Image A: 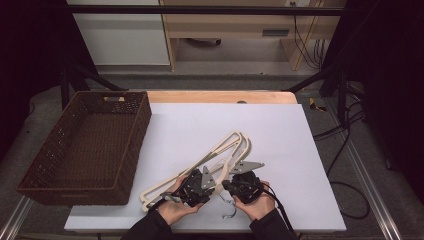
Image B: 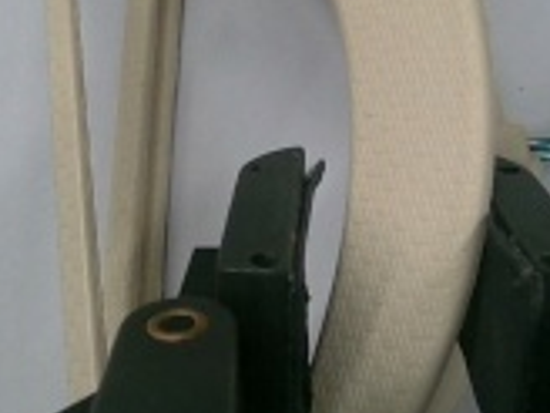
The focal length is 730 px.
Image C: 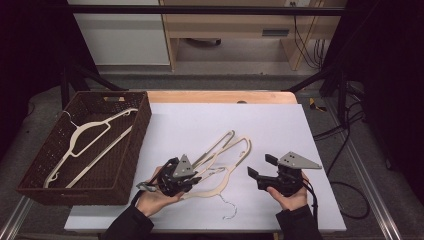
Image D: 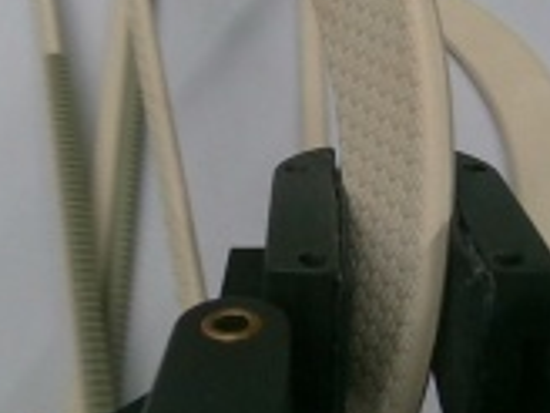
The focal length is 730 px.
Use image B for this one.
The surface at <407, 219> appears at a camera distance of 8.0 cm.
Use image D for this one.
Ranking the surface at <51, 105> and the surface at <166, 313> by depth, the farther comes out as the surface at <51, 105>.
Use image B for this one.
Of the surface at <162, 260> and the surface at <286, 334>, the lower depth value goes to the surface at <286, 334>.
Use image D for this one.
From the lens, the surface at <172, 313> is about 18.0 cm away.
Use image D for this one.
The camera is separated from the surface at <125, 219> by 19.0 cm.
